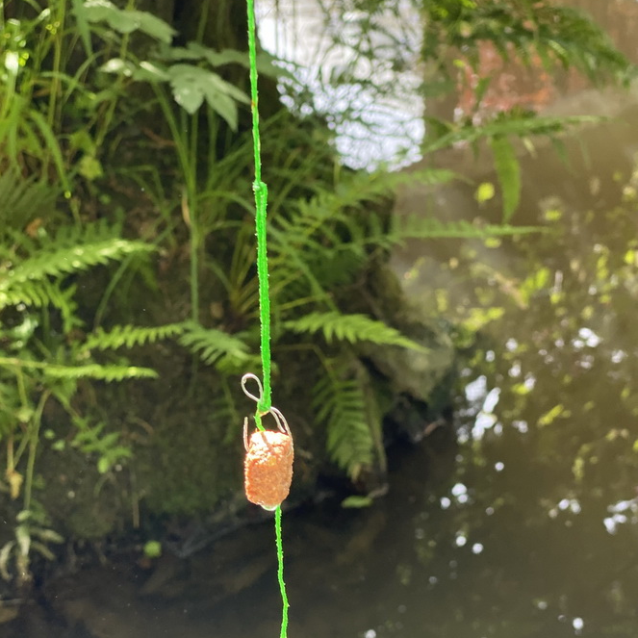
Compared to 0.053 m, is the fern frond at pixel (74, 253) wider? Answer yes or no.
Yes
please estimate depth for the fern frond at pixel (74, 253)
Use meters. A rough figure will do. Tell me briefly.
The z-distance from the camera to the fern frond at pixel (74, 253) is 1.8 m.
